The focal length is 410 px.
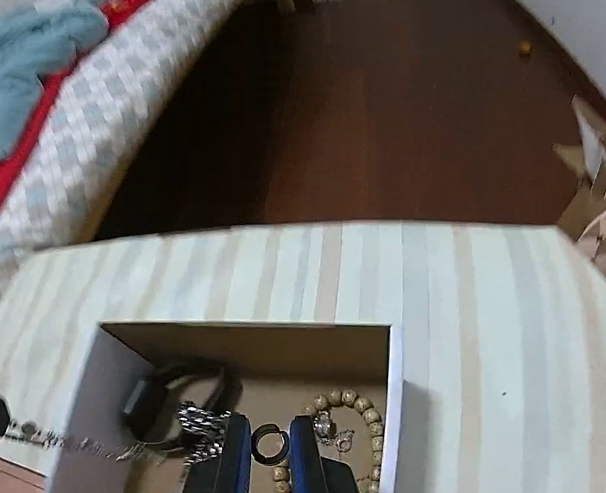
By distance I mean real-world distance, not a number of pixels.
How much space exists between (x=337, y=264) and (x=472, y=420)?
14.1 centimetres

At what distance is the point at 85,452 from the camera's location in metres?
0.190

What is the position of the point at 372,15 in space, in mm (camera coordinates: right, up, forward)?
(330, 1076, 1640)

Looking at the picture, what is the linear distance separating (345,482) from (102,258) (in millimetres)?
349

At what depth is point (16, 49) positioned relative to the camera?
0.696 meters

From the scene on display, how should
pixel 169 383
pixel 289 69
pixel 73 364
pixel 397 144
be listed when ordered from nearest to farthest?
pixel 169 383 < pixel 73 364 < pixel 397 144 < pixel 289 69

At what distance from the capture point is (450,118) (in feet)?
3.470

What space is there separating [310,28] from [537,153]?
46.88 inches

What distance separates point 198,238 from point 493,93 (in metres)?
1.127

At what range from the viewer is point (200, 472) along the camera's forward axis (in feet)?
0.275

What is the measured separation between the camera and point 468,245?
0.889ft

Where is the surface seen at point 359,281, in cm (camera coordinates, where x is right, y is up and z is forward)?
(3.9, -2.3, 27.7)

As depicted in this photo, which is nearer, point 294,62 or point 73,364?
point 73,364

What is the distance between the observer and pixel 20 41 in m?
0.713

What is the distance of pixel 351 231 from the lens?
0.305m

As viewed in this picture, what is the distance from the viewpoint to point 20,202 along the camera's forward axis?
45.5cm

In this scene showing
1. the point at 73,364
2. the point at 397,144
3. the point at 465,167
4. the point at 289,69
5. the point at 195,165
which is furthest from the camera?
the point at 289,69

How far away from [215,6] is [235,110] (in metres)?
0.411

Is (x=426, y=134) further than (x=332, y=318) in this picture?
Yes

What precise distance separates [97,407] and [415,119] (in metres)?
1.080

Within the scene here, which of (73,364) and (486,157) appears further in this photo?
(486,157)

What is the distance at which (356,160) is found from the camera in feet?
3.351

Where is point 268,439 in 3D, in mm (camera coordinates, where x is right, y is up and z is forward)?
(-11, -64, 125)
